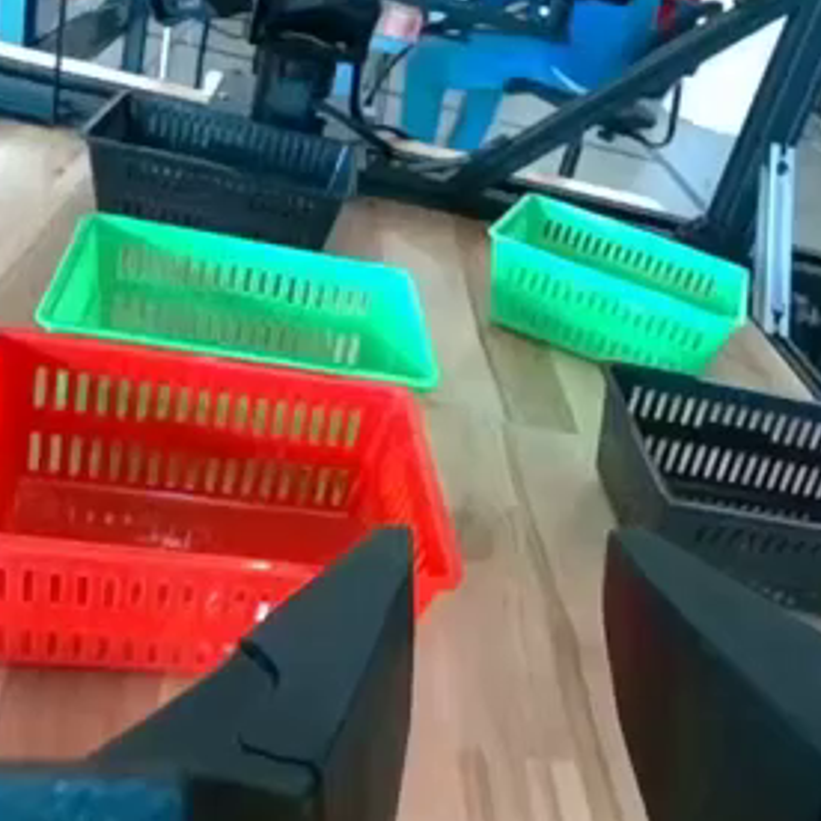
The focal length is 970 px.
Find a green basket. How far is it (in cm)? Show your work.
Location: (165, 284)
Endpoints: (58, 269), (423, 326)
Apparent span = √((423 − 58)² + (326 − 269)²) = 369 px
Actual span ≈ 16.7 cm
Depth = focal length × actual span ÷ apparent span = 970 × 16.7 ÷ 369 = 43.9 cm
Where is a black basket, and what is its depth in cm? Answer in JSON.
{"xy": [792, 486], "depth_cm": 48.8}
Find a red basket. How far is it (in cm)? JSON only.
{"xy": [144, 483], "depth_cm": 36.9}
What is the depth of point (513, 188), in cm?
79.3
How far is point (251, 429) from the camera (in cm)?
36.5
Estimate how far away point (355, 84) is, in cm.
72.2
